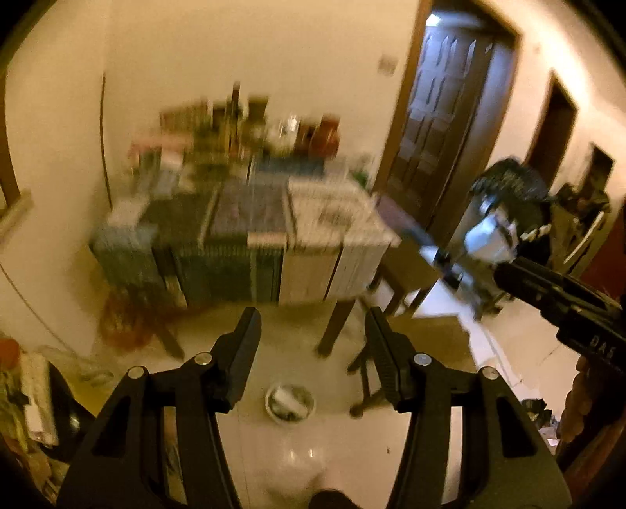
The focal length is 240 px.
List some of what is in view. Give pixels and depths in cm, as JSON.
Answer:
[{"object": "small round white trash bin", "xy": [290, 402], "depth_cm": 75.3}, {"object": "dark wooden door", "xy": [443, 130], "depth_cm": 151.8}, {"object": "table", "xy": [253, 228], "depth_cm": 53.0}]

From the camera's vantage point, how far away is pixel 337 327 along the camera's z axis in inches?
34.15

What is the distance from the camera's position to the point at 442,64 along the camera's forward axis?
4.158 feet

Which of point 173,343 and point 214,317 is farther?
point 214,317

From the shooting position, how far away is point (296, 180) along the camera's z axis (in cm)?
73.6

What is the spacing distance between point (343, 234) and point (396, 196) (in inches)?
72.26

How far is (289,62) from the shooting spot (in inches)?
30.87

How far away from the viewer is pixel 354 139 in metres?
1.10

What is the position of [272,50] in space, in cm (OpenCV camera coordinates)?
(-16.6, -83.6, 73.2)

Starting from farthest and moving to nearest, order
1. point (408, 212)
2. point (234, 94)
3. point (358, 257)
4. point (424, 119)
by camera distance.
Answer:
point (408, 212) > point (424, 119) > point (234, 94) > point (358, 257)

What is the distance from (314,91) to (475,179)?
4.105 feet

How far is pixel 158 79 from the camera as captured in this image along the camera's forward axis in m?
0.67

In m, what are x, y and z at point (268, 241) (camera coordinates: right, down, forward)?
(-0.095, -0.023, 0.506)

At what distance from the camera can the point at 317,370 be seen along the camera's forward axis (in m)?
0.99

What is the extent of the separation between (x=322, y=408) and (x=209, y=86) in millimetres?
1437

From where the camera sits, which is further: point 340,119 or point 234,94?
point 340,119

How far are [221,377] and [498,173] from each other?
6.054ft

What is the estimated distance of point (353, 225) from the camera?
59.9 centimetres
